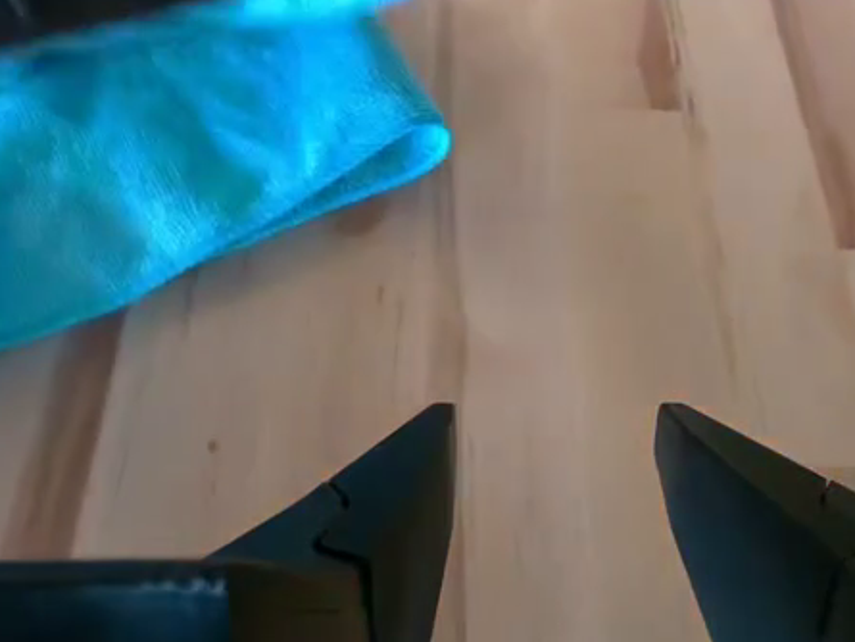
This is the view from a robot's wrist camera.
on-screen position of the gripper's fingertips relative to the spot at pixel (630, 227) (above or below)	Below.
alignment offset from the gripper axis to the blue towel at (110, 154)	Left: 13 cm and up: 4 cm.
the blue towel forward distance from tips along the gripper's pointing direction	9 cm.
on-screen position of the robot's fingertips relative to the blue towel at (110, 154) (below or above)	Below.
